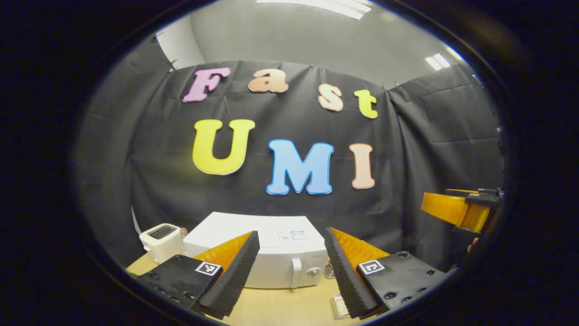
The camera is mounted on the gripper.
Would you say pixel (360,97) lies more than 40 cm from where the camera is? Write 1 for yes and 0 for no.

1

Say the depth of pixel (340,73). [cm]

approximately 89.5 cm

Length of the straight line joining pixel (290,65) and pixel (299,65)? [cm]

approximately 6.9 cm

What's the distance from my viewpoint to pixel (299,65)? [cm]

approximately 82.9 cm

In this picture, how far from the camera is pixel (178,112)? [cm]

approximately 62.9 cm

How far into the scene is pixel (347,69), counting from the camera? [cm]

approximately 143.9 cm

